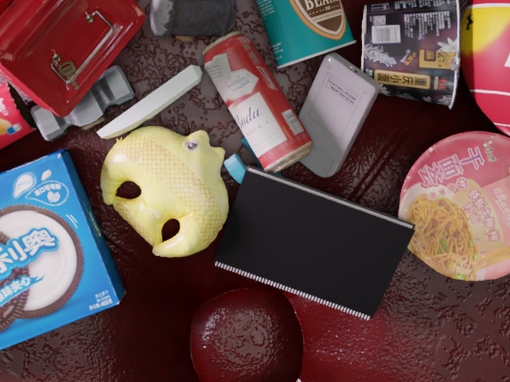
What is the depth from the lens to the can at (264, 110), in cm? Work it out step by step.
Opposite edges: (218, 38), (294, 163)
Physical span across the view ≈ 17.5 cm
Span in the image = √((294 - 218)² + (163 - 38)²) = 146 px
Focal length ≈ 880 px
Distance = focal length · physical span / span in the image = 880 · 17.5 / 146 = 105.5 cm
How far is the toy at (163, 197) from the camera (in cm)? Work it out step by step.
Opposite edges: (163, 127), (163, 257)
Physical span across the view ≈ 15.7 cm
Span in the image = 257 - 127 = 130 px
Distance = focal length · physical span / span in the image = 880 · 15.7 / 130 = 106.3 cm
